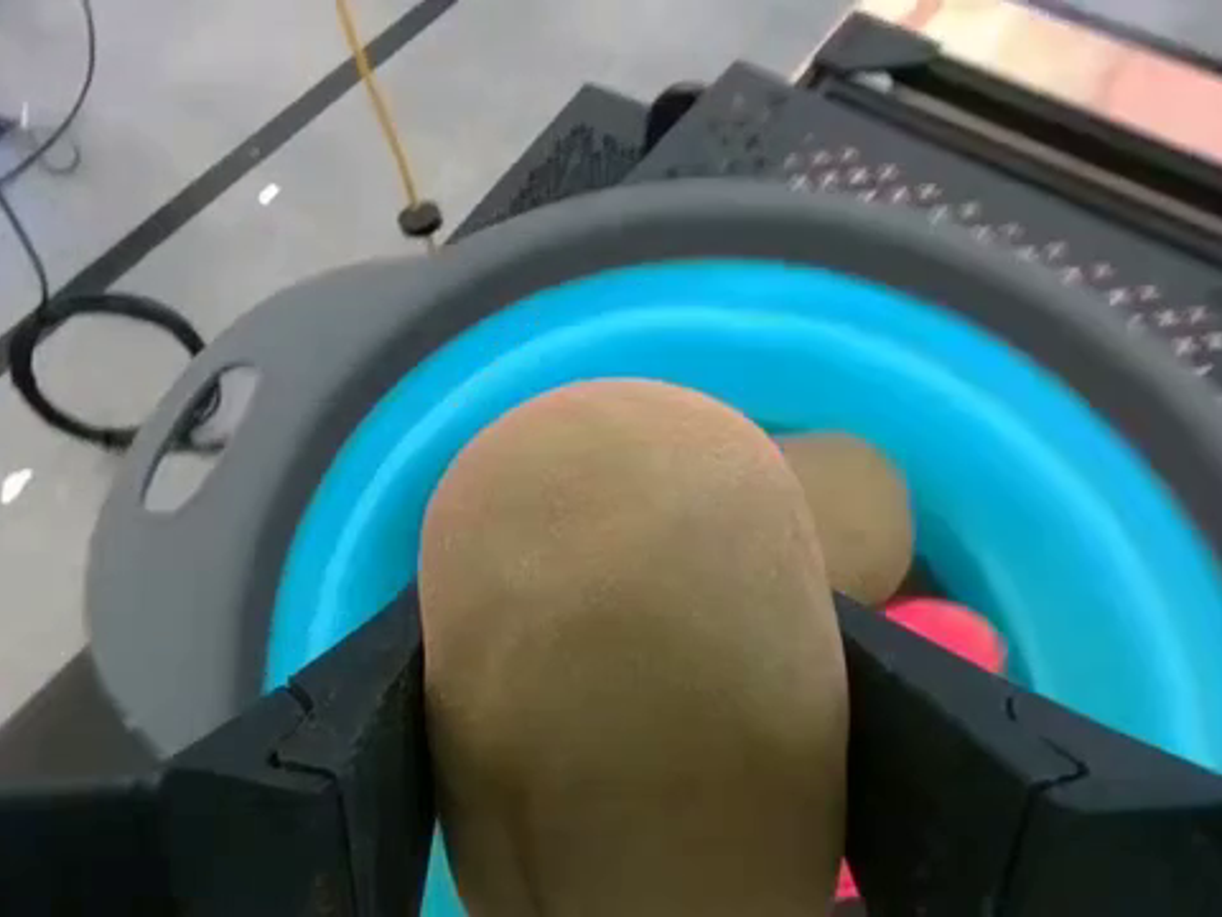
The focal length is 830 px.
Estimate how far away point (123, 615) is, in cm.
13.7
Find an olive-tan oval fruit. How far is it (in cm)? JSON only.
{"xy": [632, 627], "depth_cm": 7.7}
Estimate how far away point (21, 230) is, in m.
1.60
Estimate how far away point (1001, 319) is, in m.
0.18
